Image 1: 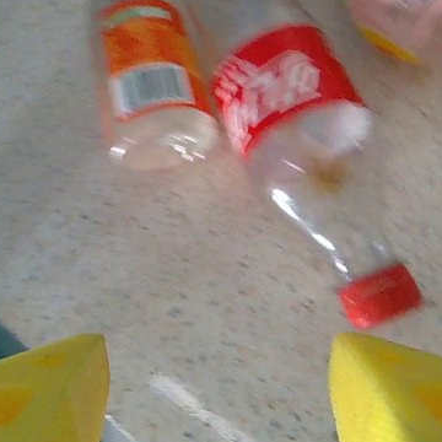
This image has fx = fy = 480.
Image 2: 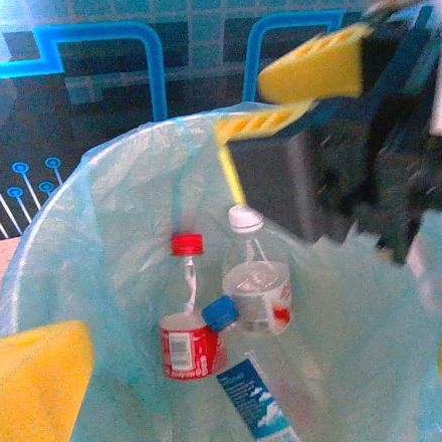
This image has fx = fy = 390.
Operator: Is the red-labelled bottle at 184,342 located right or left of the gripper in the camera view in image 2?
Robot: left
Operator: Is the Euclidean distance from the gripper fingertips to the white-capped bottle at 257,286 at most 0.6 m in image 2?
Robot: yes
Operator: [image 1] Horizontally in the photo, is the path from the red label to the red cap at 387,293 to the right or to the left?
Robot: right
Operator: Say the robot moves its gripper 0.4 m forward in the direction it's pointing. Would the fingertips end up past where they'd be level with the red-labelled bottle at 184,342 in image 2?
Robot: yes
